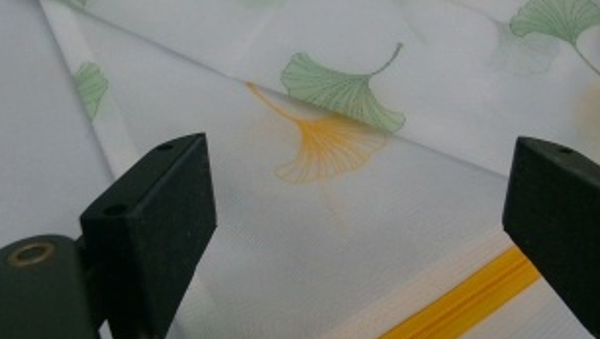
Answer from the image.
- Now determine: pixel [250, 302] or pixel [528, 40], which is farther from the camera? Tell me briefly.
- Farther: pixel [528, 40]
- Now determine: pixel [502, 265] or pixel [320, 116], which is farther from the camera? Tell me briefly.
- Farther: pixel [320, 116]
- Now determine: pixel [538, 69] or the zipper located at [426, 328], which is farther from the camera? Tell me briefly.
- Farther: pixel [538, 69]
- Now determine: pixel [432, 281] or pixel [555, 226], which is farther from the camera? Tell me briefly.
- Farther: pixel [432, 281]
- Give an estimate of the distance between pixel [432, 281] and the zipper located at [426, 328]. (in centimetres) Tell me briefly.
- Just about 1.5cm.
